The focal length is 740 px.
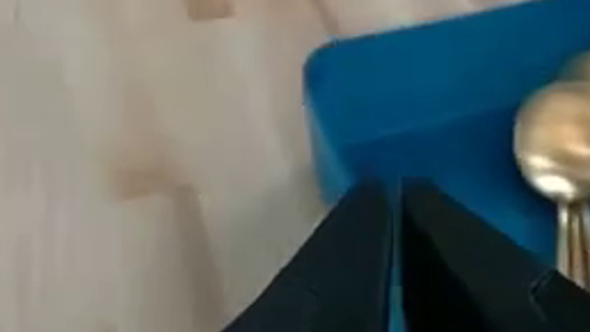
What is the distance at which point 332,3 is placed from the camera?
404mm

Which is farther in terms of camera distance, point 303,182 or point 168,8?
point 168,8

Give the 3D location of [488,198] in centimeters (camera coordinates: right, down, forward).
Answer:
(8.9, 1.4, 33.9)

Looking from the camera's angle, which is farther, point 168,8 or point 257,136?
point 168,8

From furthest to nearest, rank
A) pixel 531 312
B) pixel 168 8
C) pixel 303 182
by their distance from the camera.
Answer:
pixel 168 8 → pixel 303 182 → pixel 531 312

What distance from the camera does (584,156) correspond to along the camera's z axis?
0.322m

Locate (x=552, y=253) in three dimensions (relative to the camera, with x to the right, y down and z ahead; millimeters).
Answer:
(113, 38, 324)

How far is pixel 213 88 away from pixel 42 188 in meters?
0.093

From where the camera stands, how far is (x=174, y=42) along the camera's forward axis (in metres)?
0.386

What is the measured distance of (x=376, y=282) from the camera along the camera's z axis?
0.243 feet

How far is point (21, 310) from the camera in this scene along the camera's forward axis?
1.014ft

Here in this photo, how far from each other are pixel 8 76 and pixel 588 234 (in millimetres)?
284

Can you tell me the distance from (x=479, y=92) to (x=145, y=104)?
162mm

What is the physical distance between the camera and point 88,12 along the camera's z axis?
39.5 cm

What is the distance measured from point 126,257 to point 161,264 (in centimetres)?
1.5

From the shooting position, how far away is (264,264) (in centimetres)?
32.1

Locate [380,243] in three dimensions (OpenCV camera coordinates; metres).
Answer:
(0.010, 0.008, 0.083)

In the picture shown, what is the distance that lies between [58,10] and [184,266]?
16.6cm

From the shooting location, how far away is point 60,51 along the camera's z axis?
0.381 m

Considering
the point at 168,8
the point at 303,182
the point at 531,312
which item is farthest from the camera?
the point at 168,8

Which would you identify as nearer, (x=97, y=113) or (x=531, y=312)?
(x=531, y=312)

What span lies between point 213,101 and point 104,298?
0.353 feet

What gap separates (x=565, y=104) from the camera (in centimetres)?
32.8
